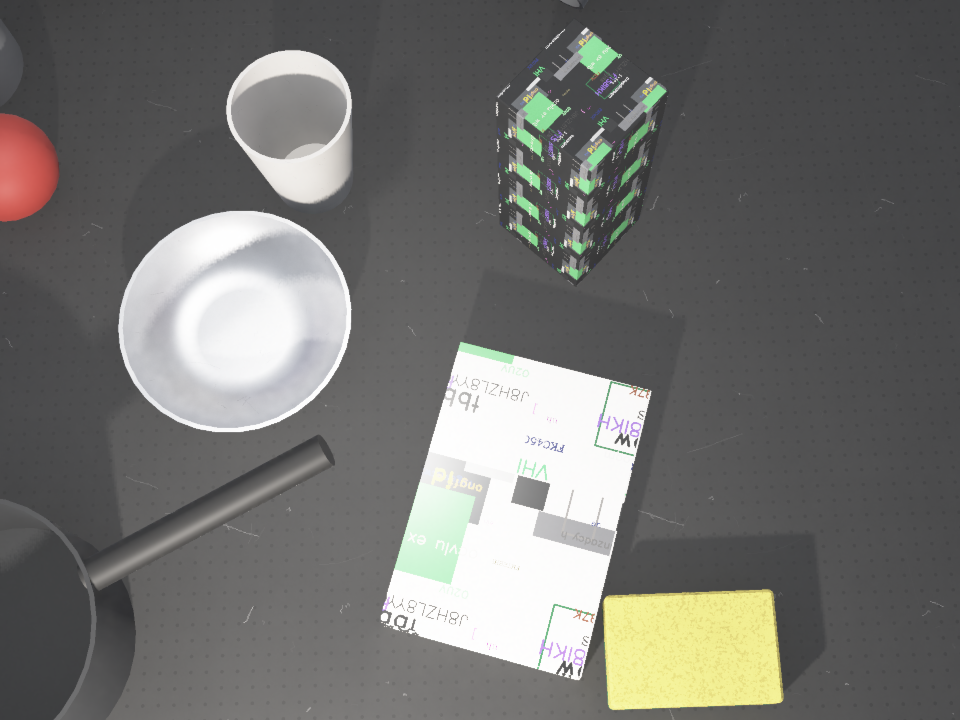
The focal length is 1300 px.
Q: Estimate depth: the point at (540, 482). Report lengths in millimeters.
A: 874
Q: How far away from the viewer does the box located at (576, 149) sit, in millimeters?
A: 762
Q: What's the spatial distance between the box located at (576, 149) and the sponge located at (691, 649), in millimeters?
A: 331
